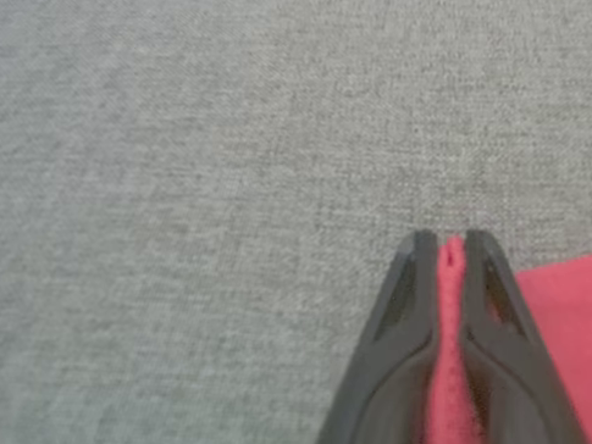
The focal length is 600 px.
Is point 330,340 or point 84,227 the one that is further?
point 84,227

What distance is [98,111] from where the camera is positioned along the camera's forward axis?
0.134 m

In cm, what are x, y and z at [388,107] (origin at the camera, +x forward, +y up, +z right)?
(12.0, 2.3, 1.9)

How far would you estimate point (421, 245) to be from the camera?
0.305 ft

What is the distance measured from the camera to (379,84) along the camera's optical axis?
0.125 meters

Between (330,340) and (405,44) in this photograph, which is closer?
(330,340)

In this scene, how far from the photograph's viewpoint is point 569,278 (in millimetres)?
88

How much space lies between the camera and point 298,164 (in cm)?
11.4

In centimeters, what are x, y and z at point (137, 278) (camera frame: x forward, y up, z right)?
(10.5, -0.9, -2.4)

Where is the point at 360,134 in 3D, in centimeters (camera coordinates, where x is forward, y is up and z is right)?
(11.7, 1.7, 1.3)

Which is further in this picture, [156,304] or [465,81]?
[465,81]

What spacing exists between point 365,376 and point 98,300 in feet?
0.159

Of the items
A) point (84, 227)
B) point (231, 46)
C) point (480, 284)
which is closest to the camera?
point (480, 284)

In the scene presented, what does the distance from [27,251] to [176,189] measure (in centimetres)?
2.6

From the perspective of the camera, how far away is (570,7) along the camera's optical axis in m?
0.134

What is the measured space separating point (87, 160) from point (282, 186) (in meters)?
0.039

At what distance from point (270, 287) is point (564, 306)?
0.046 metres

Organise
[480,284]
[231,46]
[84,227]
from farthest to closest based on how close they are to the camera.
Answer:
[231,46] > [84,227] > [480,284]

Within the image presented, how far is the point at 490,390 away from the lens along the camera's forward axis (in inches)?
2.87

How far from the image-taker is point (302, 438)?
83 mm

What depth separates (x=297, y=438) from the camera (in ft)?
0.272

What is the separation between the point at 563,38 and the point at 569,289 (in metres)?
0.069
